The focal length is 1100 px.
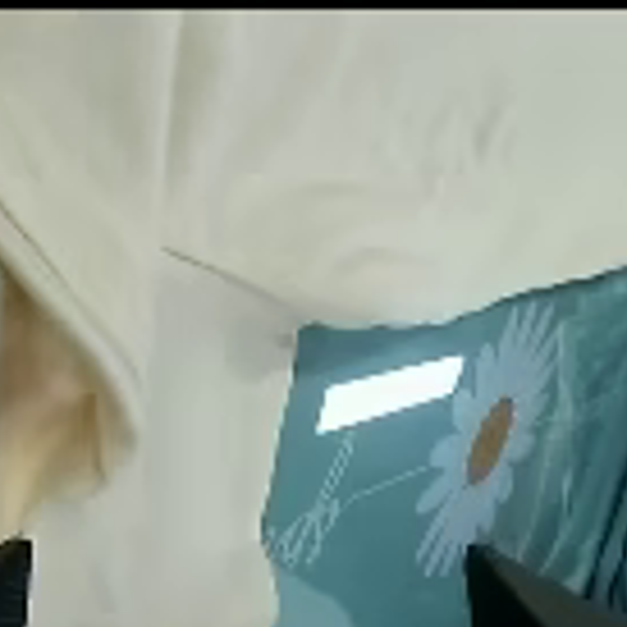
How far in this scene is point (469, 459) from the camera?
0.432m

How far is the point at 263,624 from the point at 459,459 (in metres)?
0.134

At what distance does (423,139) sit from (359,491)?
116mm

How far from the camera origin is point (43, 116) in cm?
19.0

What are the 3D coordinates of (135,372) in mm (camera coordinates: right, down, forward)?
(-36, 12, 222)

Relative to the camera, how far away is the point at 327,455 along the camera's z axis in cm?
32.6

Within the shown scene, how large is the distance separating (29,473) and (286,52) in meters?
0.105

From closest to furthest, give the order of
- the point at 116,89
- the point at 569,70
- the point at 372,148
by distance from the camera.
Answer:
the point at 116,89 < the point at 372,148 < the point at 569,70

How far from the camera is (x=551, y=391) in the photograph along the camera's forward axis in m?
0.494

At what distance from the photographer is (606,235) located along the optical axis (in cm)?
47.4

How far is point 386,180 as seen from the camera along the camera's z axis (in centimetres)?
29.6

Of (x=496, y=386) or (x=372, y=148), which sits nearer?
(x=372, y=148)

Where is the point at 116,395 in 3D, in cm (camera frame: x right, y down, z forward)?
(-3.9, 1.6, 21.6)

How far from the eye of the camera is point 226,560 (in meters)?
0.290

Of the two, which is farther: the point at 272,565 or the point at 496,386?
the point at 496,386

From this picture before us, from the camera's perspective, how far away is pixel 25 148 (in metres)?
0.188

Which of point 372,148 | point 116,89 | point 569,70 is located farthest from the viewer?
point 569,70

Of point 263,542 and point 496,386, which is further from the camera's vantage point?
point 496,386

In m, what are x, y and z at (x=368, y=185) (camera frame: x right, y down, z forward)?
(0.014, -0.033, 0.289)

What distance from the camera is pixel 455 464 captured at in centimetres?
42.1

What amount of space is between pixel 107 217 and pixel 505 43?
16.4 cm

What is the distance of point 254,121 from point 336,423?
0.374 ft

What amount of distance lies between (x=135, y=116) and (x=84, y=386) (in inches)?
2.07
